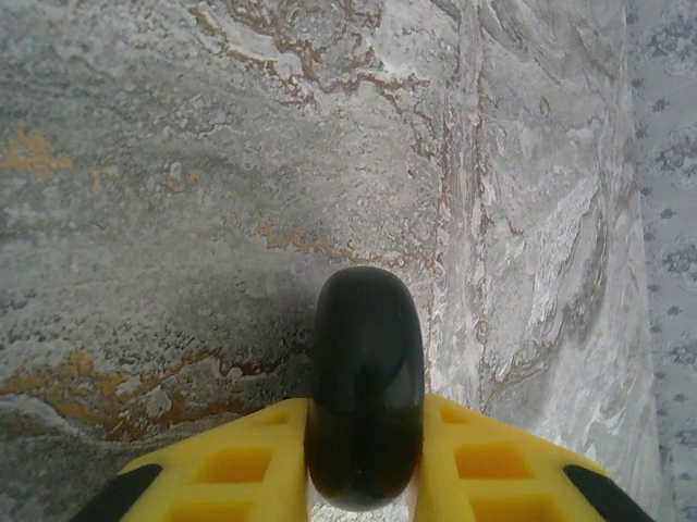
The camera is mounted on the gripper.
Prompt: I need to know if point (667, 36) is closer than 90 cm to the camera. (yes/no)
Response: yes

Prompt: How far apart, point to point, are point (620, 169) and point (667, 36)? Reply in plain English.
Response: The actual distance between point (620, 169) and point (667, 36) is close to 17.8 cm.

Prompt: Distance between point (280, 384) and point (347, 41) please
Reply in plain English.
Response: In the real scene, point (280, 384) and point (347, 41) are separated by 9.7 cm, point to point.

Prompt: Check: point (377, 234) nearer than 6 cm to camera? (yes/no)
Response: no

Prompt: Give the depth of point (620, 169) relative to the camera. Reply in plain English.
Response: Seen from the camera, point (620, 169) lies at a depth of 35.6 cm.

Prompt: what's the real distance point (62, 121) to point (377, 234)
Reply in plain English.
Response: Point (62, 121) and point (377, 234) sit about 8.4 cm from each other.

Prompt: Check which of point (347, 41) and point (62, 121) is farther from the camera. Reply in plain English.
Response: Comparing point (62, 121) and point (347, 41), the more distant object is point (347, 41).

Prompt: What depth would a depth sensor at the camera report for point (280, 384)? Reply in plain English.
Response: Along the camera's viewing axis, point (280, 384) is 10.5 cm out.

